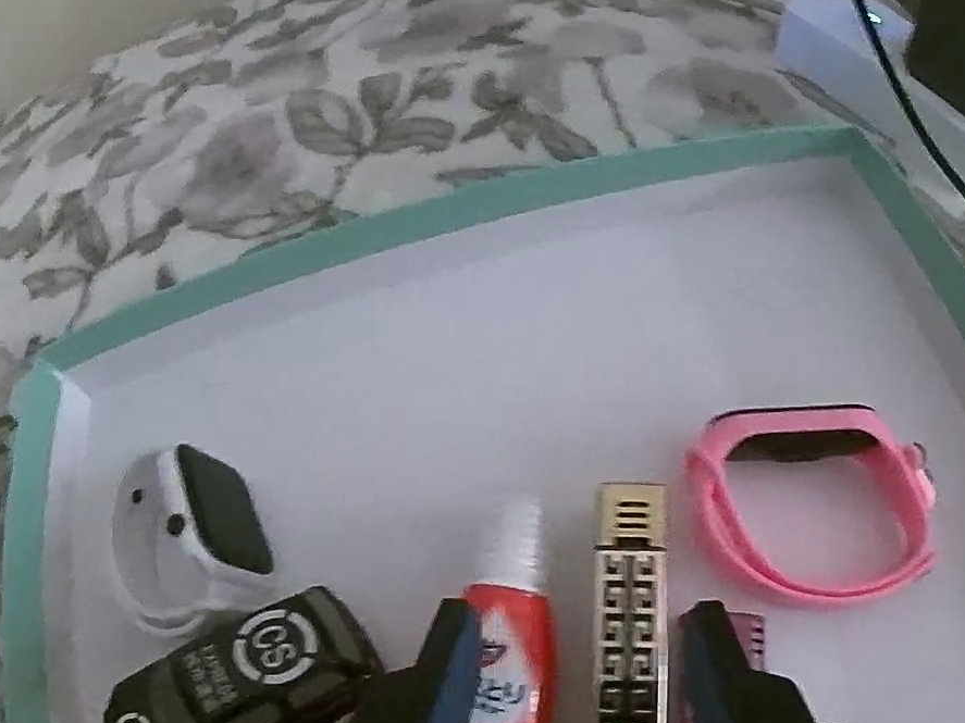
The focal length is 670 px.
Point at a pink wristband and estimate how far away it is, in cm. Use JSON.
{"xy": [782, 434], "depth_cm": 15.4}
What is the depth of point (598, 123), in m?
0.235
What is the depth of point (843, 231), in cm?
20.3
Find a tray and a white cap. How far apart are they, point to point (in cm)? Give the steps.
Tray: at (547, 331), depth ≈ 19.3 cm
White cap: at (517, 537), depth ≈ 15.1 cm
Gap in the image plane ≈ 5.4 cm
Depth gap = 19.3 - 15.1 = 4.2 cm
Distance = √(gap in the image plane² + depth gap²) = √(5.4² + 4.2²) = 6.8 cm
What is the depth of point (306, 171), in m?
0.237
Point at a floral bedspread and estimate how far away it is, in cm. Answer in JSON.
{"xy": [318, 100], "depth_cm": 24.5}
